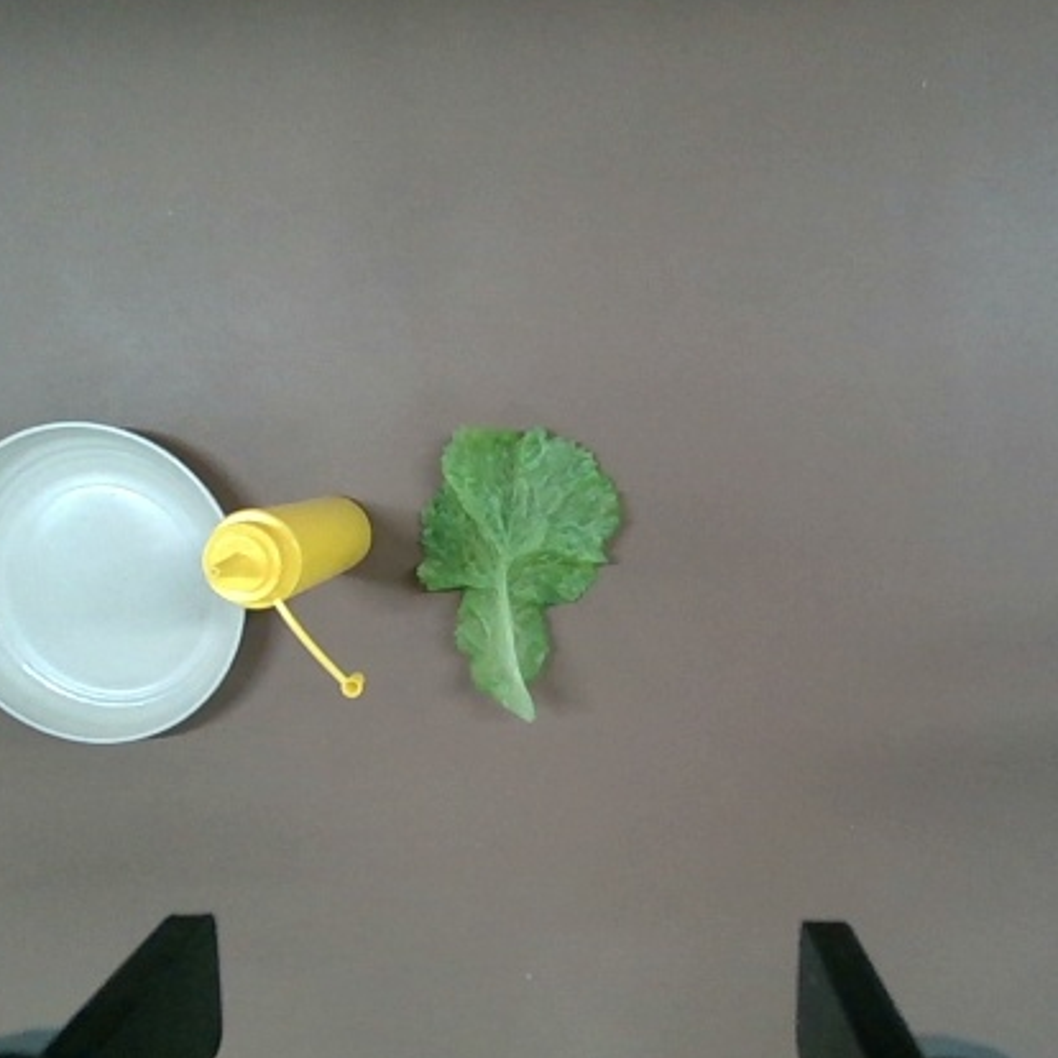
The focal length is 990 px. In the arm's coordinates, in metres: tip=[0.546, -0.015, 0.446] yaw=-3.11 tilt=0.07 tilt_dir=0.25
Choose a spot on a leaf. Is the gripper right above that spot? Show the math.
Leaf: pixel (522, 514)
Going straight down, the gripper lands at: (608, 586)
Gap right in the picture: about -0.050 m
Gap up in the picture: about 0.046 m
Picture right, in the arm's axes = (cos(yaw), sin(yaw)) = (cos(-3.11), sin(-3.11)) = (-1.000, -0.032)
Picture up, in the arm's axes = (-sin(yaw), cos(yaw)) = (0.032, -1.000)
Move = gap right * picture right + gap up * picture up = -0.050 * (-1.000, -0.032) + 0.046 * (0.032, -1.000) = (0.051, -0.044) m
New position = tip + move = (0.546, -0.015) + (0.051, -0.044) = (0.597, -0.059) m
Distance to move = sqrt(0.051^2 + (-0.044)^2) = 0.067 m
Lined up (within 0.02 m)? 0.067 >= 0.02, so no
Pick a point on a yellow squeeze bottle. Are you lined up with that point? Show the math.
Yellow squeeze bottle: pixel (279, 553)
Going straight down, the gripper lands at: (608, 586)
Gap right in the picture: about -0.149 m
Gap up in the picture: about 0.037 m
Picture right, in the arm's axes = (cos(yaw), sin(yaw)) = (cos(-3.11), sin(-3.11)) = (-1.000, -0.032)
Picture up, in the arm's axes = (-sin(yaw), cos(yaw)) = (0.032, -1.000)
Move = gap right * picture right + gap up * picture up = -0.149 * (-1.000, -0.032) + 0.037 * (0.032, -1.000) = (0.150, -0.032) m
New position = tip + move = (0.546, -0.015) + (0.150, -0.032) = (0.696, -0.047) m
Distance to move = sqrt(0.150^2 + (-0.032)^2) = 0.153 m
Lined up (within 0.02 m)? 0.153 >= 0.02, so no
